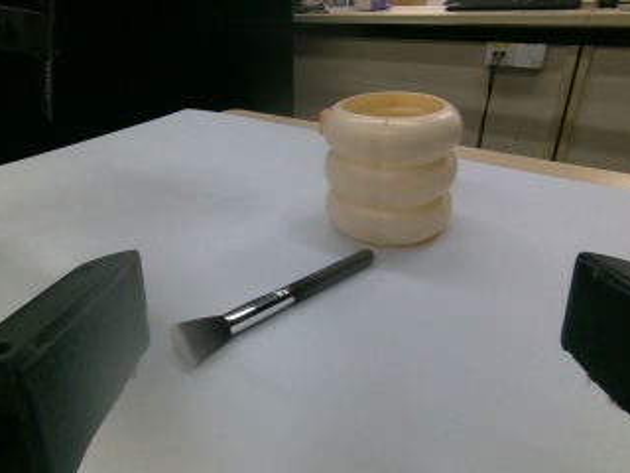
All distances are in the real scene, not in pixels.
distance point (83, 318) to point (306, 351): 18.5 cm
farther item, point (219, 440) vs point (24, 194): point (24, 194)
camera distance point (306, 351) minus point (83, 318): 17.4 cm
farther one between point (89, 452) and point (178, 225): point (178, 225)
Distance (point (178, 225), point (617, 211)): 38.0 cm
